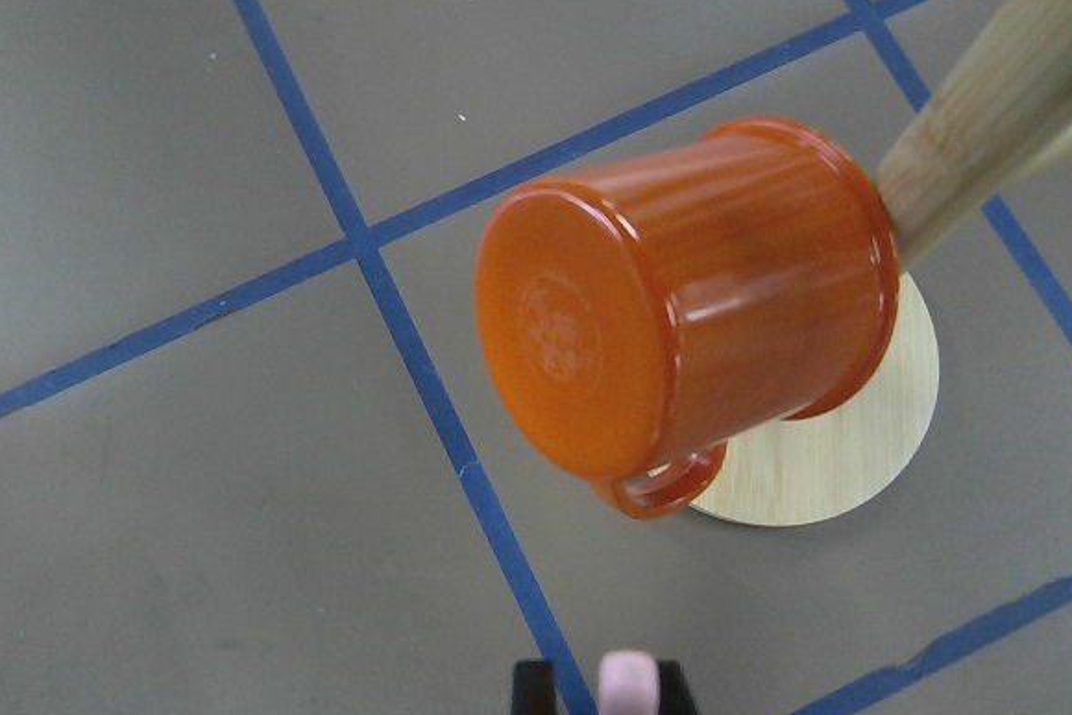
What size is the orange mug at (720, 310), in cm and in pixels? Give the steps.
Physical size ~ 9.3 cm
Endpoints: (493, 379), (895, 259)
Size in the image = sqrt((895 - 493)**2 + (379 - 259)**2) = 420 px
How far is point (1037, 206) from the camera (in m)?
0.344
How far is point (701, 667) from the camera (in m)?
0.311
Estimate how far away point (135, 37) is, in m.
0.371
